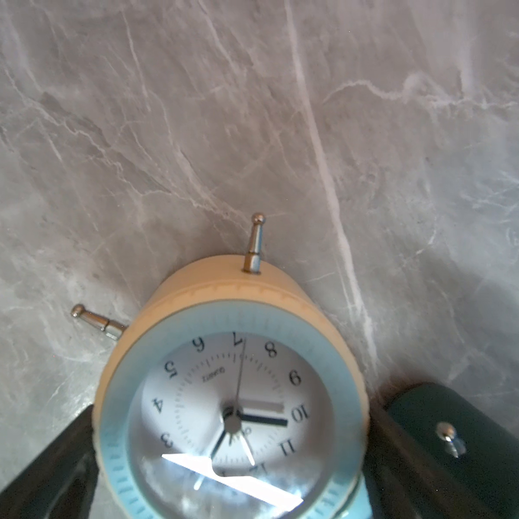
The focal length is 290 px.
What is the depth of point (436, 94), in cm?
12.7
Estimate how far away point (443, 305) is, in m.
0.136
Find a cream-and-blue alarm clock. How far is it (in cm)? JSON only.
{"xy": [232, 408], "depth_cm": 9.2}
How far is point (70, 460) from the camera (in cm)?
7.4
